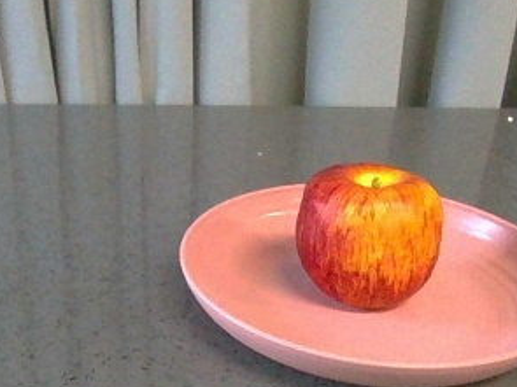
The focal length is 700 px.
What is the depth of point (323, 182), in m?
0.342
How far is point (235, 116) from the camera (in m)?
0.685
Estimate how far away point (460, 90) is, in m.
0.713
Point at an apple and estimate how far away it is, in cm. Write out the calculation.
Pixel: (370, 232)
Endpoints: (296, 221), (439, 250)
Size in pixels = sqrt((439 - 296)**2 + (250 - 221)**2) = 146 px
Real size ~ 6.9 cm
Depth = focal length * real size / size in pixels = 700 * 6.9 / 146 = 33.1 cm
